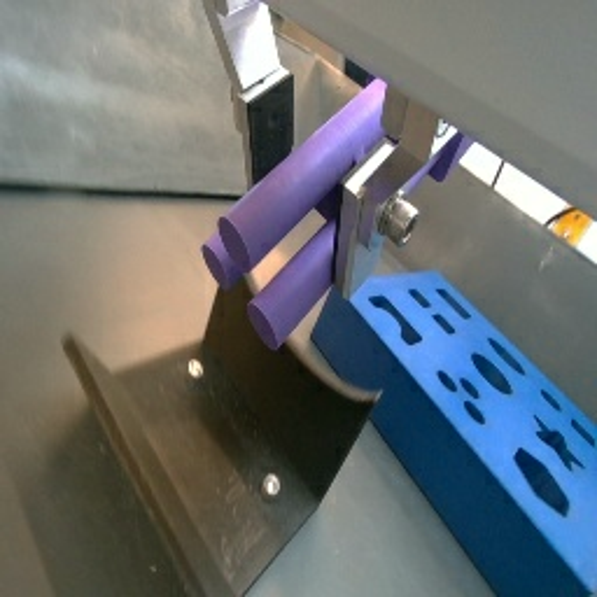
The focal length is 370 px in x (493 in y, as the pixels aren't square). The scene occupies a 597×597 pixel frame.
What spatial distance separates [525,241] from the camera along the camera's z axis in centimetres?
51.6

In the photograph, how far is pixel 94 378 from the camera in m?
0.169

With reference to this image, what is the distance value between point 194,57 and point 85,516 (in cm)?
40.8

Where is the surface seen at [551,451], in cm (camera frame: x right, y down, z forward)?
(21.5, 9.5, 29.9)

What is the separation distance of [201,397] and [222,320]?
43mm

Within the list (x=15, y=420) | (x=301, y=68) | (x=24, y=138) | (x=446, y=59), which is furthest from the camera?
(x=301, y=68)

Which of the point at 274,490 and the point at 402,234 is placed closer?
the point at 402,234

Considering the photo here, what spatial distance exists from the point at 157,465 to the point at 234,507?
0.144ft

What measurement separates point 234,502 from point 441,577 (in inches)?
5.67

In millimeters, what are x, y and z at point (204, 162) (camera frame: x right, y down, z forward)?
(-105, -123, 436)

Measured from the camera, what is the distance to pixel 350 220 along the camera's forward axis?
11.2cm

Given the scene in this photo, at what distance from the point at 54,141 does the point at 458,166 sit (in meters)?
0.528

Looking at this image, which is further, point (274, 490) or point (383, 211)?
point (274, 490)

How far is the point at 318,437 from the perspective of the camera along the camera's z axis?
214 mm

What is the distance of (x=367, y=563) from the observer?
0.710 ft

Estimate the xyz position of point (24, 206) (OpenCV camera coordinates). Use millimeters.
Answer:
(-212, -55, 285)

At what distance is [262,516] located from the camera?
0.197 metres

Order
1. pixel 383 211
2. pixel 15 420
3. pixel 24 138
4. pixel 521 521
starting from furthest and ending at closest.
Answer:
pixel 24 138
pixel 521 521
pixel 15 420
pixel 383 211

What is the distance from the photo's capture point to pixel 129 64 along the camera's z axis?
375 millimetres

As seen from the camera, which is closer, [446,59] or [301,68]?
[446,59]

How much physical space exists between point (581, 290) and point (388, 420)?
0.372m

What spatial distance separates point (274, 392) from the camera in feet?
0.761

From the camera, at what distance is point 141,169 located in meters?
0.371
